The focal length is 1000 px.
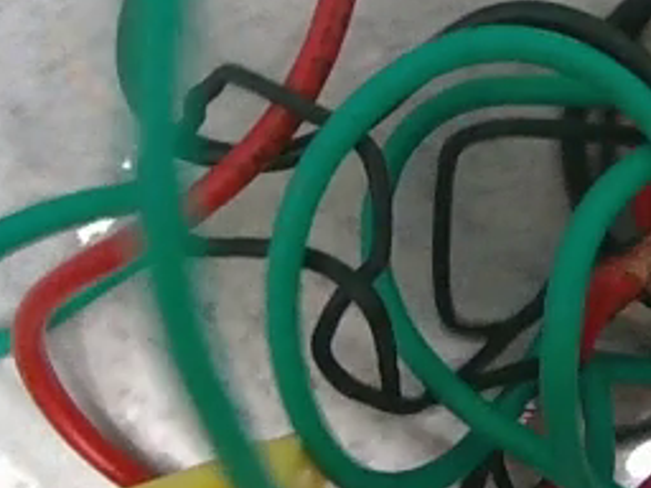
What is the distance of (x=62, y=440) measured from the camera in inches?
4.98

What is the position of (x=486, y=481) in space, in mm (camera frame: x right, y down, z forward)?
(18, 26, 112)

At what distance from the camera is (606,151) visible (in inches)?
4.04

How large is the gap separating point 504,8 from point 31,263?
0.198 ft

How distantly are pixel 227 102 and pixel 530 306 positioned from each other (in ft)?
0.13

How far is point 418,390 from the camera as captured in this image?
0.383 feet

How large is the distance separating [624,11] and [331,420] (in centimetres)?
5.7

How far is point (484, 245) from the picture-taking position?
0.11 meters

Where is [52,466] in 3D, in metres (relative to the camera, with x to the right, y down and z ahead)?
(-0.031, 0.026, 0.128)

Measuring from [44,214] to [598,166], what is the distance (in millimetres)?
59

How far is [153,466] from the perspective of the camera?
12.6 centimetres

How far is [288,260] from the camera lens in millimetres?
85

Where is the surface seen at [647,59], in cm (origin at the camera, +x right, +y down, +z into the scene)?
(2.7, -1.5, 8.1)

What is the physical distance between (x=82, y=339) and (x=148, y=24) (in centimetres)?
3.7

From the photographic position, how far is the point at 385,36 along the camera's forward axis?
0.10 m

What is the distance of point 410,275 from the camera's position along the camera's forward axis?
113 mm

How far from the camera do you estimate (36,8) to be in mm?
110
